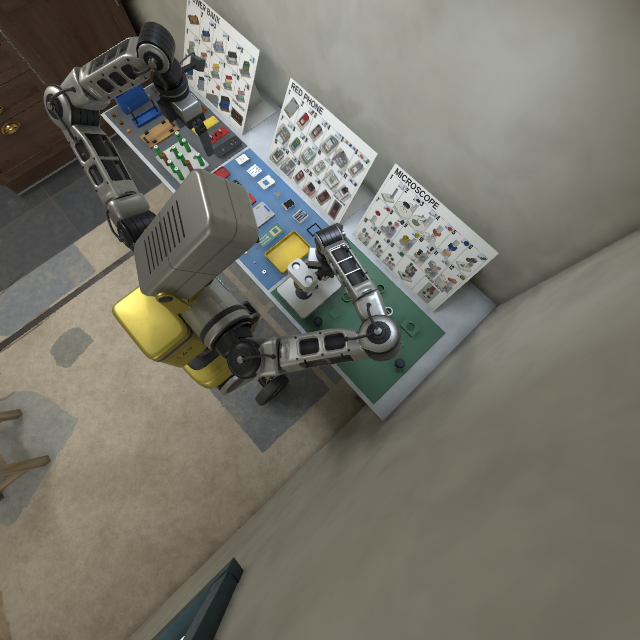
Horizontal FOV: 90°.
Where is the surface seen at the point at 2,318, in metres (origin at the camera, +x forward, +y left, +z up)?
(1.937, 1.925, 0.009)

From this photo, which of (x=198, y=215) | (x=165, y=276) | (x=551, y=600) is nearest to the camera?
(x=551, y=600)

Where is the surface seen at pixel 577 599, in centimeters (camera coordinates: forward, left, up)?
(19.5, -15.7, -17.0)

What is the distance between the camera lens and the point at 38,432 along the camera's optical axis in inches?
69.77

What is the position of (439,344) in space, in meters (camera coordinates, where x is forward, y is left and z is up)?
(1.129, -0.422, -0.087)

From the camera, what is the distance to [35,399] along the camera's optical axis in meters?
1.818

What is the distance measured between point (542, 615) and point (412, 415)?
0.654 m

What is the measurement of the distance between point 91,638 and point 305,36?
2693 millimetres

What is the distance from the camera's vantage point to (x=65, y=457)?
1.741 m

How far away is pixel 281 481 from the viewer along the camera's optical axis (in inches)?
68.13

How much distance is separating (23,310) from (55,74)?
136.9 cm

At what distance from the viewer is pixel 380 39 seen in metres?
0.821

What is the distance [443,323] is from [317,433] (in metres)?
1.012

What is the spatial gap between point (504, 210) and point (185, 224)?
0.825m

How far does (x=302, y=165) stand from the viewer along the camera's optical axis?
1.218 metres

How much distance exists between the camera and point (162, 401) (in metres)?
1.828

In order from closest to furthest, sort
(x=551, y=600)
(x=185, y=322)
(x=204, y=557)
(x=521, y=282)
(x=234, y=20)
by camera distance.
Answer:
(x=551, y=600) → (x=185, y=322) → (x=521, y=282) → (x=234, y=20) → (x=204, y=557)

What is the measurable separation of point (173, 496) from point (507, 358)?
179.0 centimetres

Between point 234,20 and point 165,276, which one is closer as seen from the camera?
point 165,276

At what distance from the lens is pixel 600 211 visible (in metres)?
0.697

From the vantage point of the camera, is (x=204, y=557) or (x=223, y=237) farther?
(x=204, y=557)

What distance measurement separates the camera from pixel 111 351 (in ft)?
6.226

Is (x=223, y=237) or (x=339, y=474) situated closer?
(x=223, y=237)
